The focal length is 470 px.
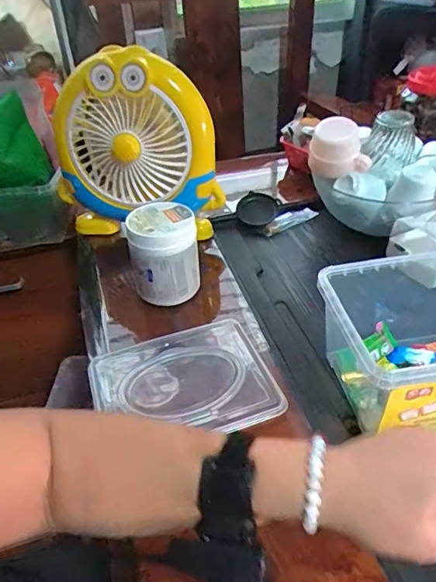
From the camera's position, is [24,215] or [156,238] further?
[24,215]

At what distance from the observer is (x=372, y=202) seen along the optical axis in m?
0.695

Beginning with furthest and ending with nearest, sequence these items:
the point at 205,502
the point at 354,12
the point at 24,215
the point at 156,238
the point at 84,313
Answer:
the point at 354,12
the point at 84,313
the point at 24,215
the point at 156,238
the point at 205,502

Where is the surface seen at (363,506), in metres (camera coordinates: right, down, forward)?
(0.088, 0.130, 0.285)

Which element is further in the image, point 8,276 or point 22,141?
point 8,276

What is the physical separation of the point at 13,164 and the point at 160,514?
613 millimetres

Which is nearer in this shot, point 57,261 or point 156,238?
point 156,238

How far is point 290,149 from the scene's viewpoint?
3.030ft

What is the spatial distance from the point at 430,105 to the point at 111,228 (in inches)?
24.01

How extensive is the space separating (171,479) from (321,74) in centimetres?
168.9

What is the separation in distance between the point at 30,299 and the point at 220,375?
1.871ft

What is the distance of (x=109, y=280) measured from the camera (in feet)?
2.812

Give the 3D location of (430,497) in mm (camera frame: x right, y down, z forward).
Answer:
(128, 124, 283)

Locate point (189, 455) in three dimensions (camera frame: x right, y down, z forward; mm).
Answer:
(-19, 112, 321)

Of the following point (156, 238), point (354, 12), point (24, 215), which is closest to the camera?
point (156, 238)

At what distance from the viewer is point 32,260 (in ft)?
2.823

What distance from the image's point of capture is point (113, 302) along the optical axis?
899 millimetres

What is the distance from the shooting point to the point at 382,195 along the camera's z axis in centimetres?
70.1

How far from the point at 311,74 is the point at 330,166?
1127mm

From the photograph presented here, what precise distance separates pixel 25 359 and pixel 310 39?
1352 mm

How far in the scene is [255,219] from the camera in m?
0.812

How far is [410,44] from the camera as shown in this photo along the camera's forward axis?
1.558 metres

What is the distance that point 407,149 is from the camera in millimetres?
698
